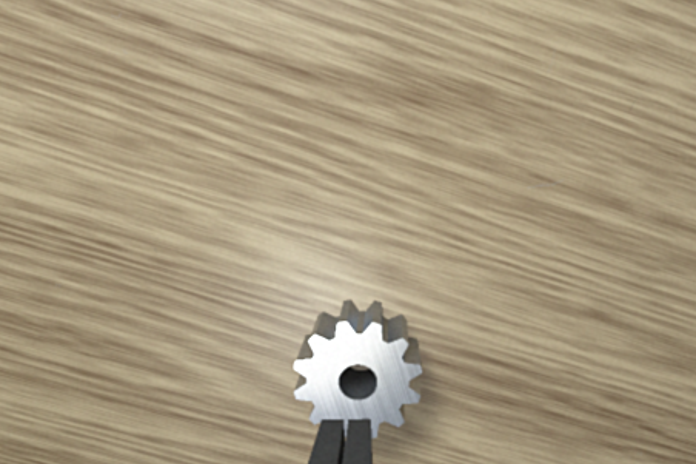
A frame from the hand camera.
Q: Tell me whether point column 581, row 295 is above or below the gripper axis in the wrist view, and how far. Reply in plain English.
A: The gripper's vertical error to point column 581, row 295, expressed in its own frame, is 28 millimeters up.
Q: So is point column 581, row 295 left of the fingers, or right of them? Reply in plain English.
A: Relative to my fingers, point column 581, row 295 is on my right.
Q: Where along the depth axis is the gear, counting from the camera? Reply in plain English.
A: The gear appears at a camera distance of 180 millimeters.
Q: Project the fingertip-to-point column 581, row 295 vector onto the approach axis: how long is it? Reply in plain English.
A: Along where the gripper points, the separation between its tips and point column 581, row 295 is 49 millimeters.
